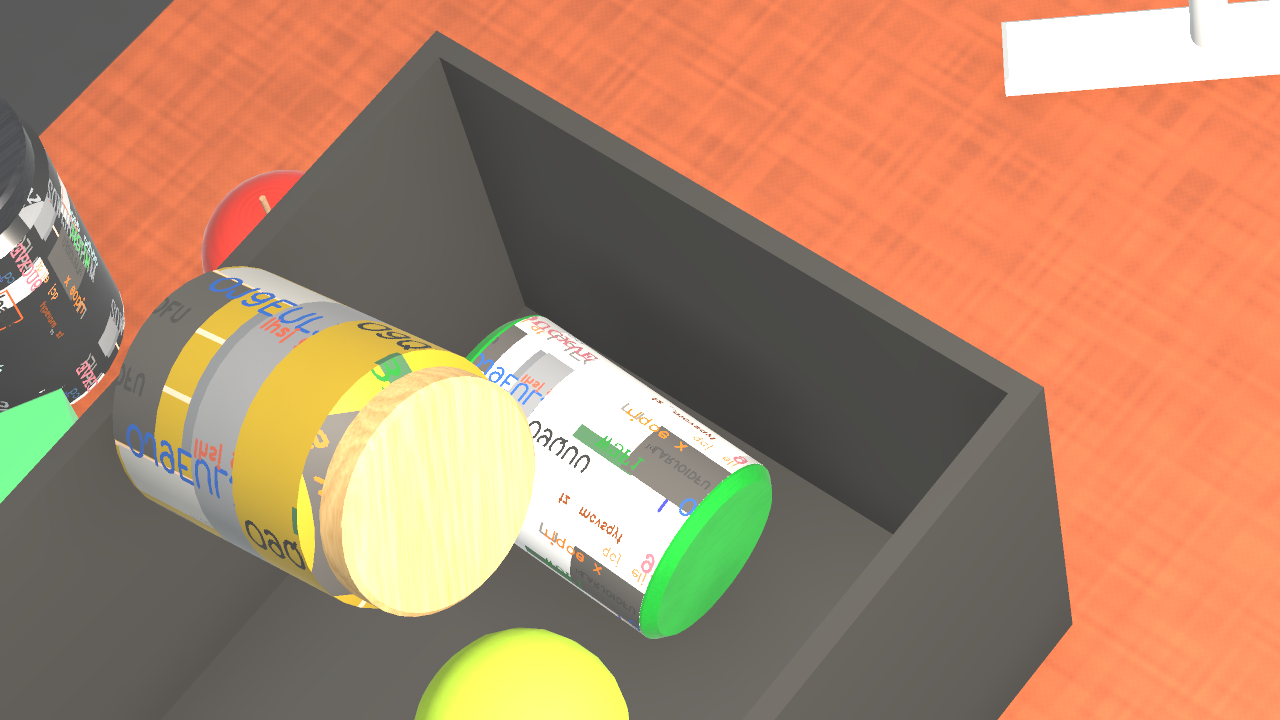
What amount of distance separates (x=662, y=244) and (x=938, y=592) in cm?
16.8

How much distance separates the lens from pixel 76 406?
4.724ft

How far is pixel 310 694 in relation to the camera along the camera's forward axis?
1.36 meters

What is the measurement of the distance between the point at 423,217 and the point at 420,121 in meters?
0.05

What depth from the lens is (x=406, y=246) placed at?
1.33 metres

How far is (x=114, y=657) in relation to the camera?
1312 mm

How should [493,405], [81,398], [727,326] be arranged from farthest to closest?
1. [81,398]
2. [727,326]
3. [493,405]

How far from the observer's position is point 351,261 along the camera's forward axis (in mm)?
1307

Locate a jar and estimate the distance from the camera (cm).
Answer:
[324, 441], 115.6 cm

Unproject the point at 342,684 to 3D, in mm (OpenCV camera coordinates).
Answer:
(-109, 119, 1356)

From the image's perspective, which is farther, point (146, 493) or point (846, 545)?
point (846, 545)

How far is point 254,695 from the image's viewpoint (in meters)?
1.36

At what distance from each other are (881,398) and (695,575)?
10.3 centimetres

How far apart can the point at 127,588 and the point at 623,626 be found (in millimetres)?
183

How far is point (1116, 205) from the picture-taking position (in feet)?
4.64

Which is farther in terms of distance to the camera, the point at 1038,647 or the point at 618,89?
the point at 618,89

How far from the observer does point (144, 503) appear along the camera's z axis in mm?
1277

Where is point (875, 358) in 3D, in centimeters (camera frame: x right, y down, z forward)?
(7.9, -0.1, 123.4)
